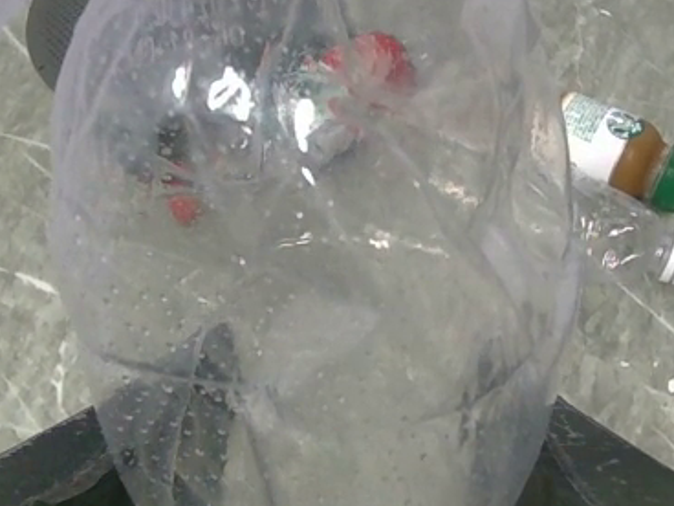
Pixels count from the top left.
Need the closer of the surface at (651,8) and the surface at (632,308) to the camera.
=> The surface at (632,308)
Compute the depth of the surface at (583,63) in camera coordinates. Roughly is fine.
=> 561 millimetres
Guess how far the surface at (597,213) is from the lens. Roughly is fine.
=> 500 millimetres
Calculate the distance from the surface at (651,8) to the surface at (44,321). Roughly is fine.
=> 482 millimetres
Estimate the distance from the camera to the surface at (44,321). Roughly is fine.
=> 518 millimetres
